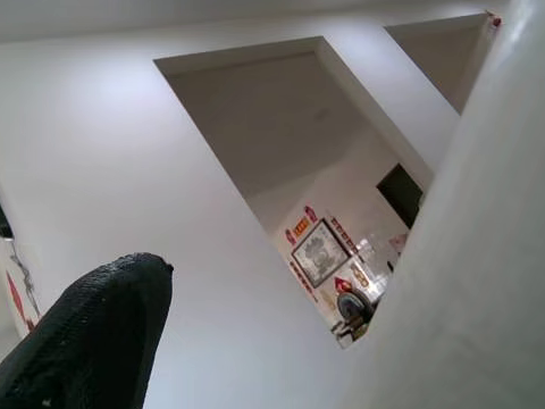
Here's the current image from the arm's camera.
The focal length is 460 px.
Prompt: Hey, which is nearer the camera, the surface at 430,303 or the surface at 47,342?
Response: surface at 47,342

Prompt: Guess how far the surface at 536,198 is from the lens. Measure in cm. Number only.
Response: 7.8

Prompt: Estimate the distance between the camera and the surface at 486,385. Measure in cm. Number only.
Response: 7.5

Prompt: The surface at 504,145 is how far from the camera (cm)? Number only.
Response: 8.7

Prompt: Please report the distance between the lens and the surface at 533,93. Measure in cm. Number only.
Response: 8.8

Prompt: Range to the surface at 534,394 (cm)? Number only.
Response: 7.0

